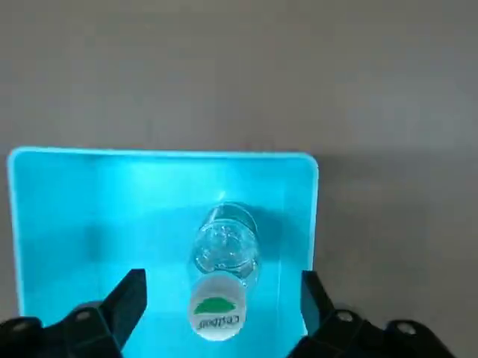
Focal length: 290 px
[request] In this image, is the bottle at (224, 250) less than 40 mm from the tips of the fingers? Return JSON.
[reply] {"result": false}
